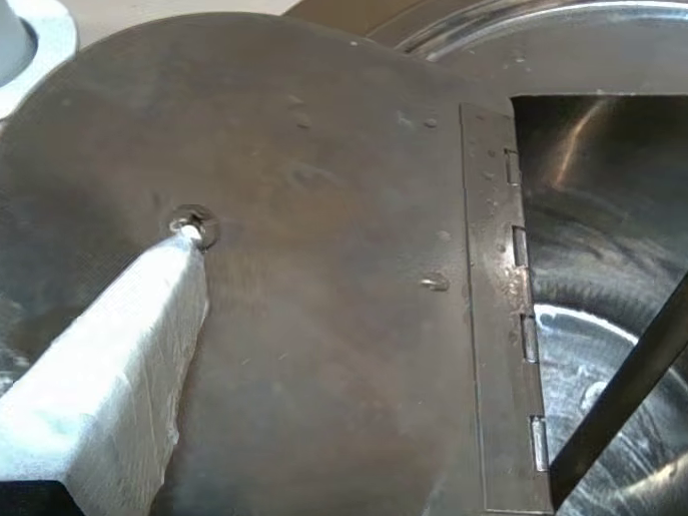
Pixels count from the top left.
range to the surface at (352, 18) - 8in
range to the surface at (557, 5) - 8in
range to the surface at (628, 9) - 8in
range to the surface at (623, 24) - 8in
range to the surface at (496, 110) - 6in
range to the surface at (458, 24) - 8in
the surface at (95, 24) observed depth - 9in
